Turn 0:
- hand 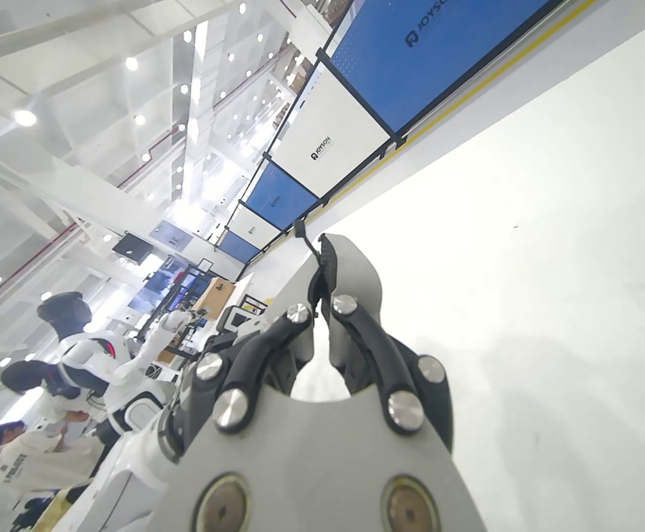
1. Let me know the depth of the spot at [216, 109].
5.67 metres
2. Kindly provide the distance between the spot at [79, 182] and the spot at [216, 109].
3.35 metres
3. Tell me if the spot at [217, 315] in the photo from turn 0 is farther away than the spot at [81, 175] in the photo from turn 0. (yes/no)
No
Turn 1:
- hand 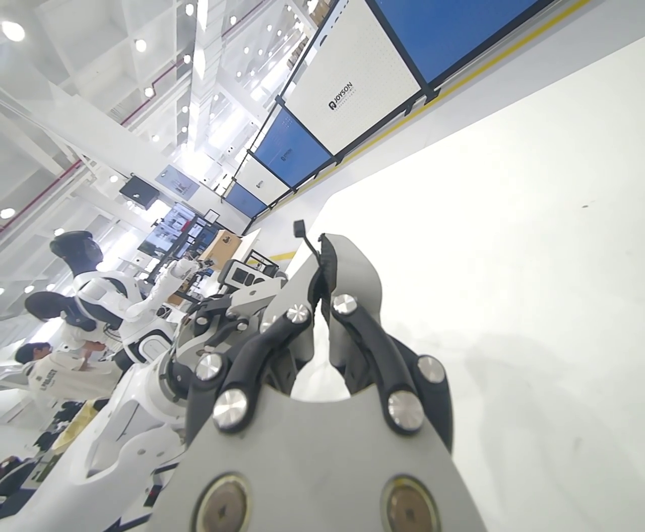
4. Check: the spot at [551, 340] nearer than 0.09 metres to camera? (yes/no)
No
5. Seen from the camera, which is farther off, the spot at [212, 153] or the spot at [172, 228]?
The spot at [212, 153]
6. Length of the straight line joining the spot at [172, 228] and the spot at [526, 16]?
5.62 metres
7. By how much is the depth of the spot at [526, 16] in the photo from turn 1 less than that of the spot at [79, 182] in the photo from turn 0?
3.08 metres
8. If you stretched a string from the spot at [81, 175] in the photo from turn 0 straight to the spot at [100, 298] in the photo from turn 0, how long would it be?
2.60 metres
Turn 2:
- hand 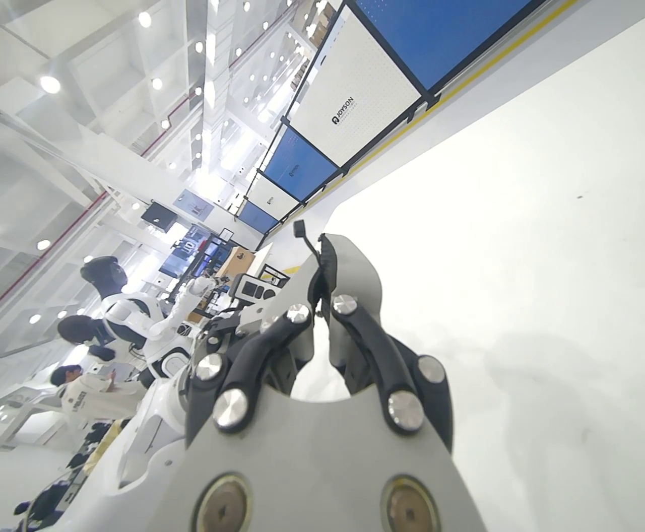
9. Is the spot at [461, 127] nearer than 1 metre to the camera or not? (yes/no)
No
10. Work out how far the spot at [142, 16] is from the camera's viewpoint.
4.20 metres
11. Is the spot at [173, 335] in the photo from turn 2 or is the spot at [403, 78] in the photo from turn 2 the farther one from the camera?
The spot at [403, 78] in the photo from turn 2
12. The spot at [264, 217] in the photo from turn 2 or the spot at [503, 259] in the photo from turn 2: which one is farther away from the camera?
The spot at [264, 217] in the photo from turn 2
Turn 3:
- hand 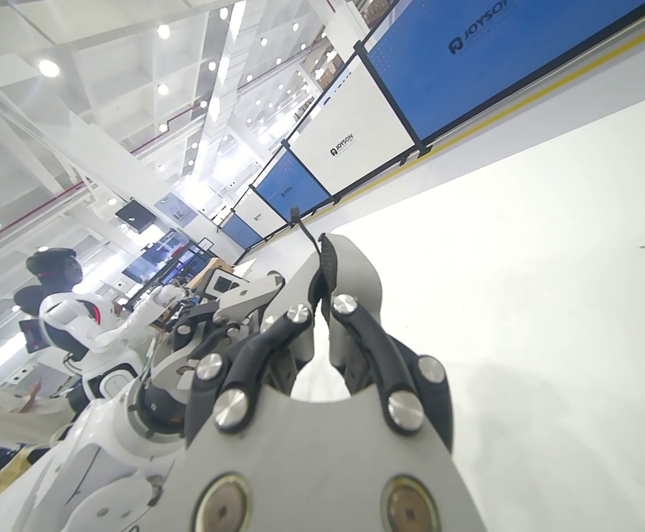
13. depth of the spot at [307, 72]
5.83 metres
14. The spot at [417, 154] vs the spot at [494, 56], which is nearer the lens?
The spot at [494, 56]
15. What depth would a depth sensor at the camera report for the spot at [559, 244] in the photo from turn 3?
0.22 metres
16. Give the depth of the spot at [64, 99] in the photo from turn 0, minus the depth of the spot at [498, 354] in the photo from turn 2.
3.88 metres
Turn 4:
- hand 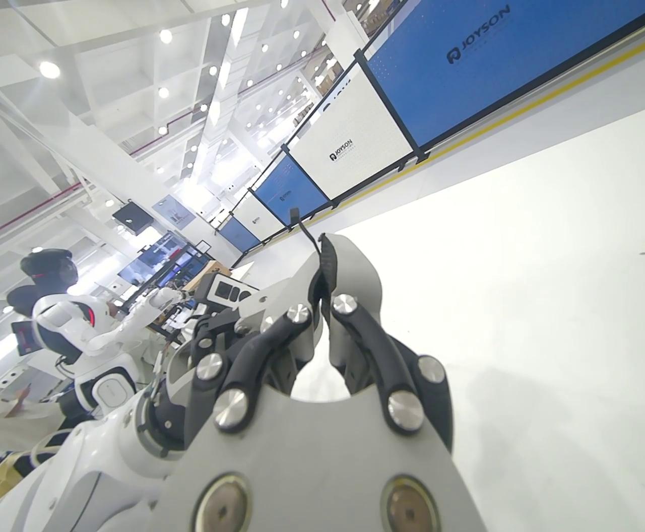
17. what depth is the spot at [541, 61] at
1.54 metres
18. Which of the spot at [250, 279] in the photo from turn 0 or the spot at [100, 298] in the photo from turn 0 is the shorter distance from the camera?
The spot at [250, 279] in the photo from turn 0
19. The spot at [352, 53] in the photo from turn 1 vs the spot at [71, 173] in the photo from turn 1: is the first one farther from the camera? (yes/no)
No
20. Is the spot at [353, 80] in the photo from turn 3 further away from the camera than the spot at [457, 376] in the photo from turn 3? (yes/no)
Yes
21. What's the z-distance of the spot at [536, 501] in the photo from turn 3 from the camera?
0.13 metres
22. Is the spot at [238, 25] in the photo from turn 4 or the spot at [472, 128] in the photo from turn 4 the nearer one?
The spot at [472, 128] in the photo from turn 4
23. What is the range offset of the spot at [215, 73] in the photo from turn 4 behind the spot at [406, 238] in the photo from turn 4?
5.02 metres
